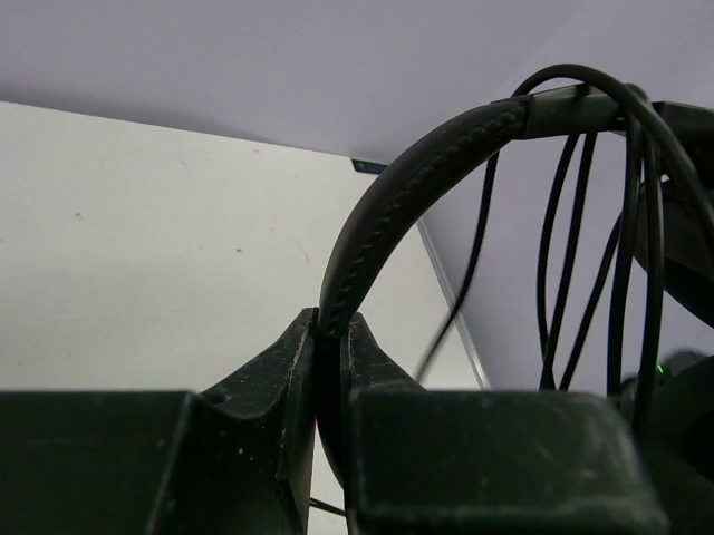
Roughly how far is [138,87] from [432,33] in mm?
443

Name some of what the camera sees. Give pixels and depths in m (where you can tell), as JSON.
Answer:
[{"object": "stitched headband", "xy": [391, 212], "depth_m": 0.110}, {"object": "thin black cord", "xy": [568, 252]}]

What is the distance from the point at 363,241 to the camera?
0.11 m

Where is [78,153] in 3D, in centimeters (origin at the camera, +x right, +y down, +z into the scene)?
(-36.3, -15.9, 58.3)

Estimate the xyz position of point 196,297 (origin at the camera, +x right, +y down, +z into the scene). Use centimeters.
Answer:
(-20.1, 3.4, 57.8)

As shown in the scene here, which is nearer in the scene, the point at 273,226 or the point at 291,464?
the point at 291,464

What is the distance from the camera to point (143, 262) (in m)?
0.56

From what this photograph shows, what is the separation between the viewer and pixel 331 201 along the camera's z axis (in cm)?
80.0

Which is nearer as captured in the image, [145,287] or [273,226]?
[145,287]

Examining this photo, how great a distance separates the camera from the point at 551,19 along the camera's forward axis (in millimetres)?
712

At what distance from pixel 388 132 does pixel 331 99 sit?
16.0 cm

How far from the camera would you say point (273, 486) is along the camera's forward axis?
6.3cm

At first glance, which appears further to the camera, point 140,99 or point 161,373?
point 140,99

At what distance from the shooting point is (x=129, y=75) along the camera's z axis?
1.936 feet

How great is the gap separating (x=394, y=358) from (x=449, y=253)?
30.6cm

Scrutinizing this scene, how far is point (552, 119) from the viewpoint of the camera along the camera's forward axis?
0.11 m

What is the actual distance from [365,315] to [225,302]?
0.752 ft

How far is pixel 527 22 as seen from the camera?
0.70m
